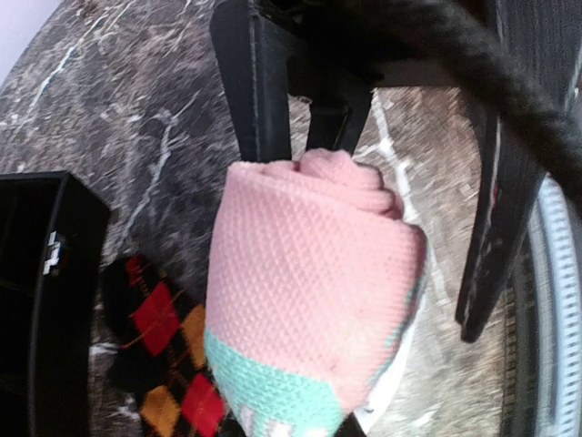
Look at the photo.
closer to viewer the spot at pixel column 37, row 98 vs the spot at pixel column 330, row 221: the spot at pixel column 330, row 221
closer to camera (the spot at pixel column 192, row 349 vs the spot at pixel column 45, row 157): the spot at pixel column 192, row 349
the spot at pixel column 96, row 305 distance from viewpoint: 23.4cm
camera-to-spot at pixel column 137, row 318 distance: 20.0cm
